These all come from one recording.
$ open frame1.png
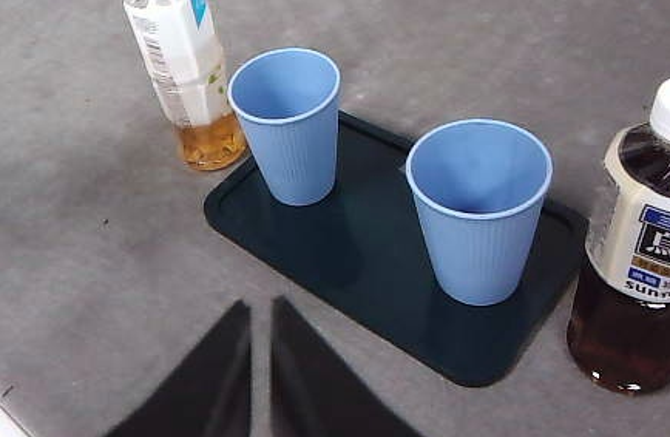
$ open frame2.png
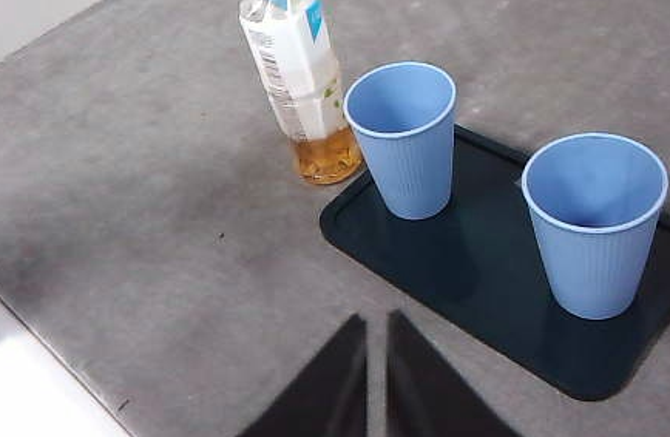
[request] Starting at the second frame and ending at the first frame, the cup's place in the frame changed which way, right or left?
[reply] Left.
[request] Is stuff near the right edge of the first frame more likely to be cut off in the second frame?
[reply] Yes.
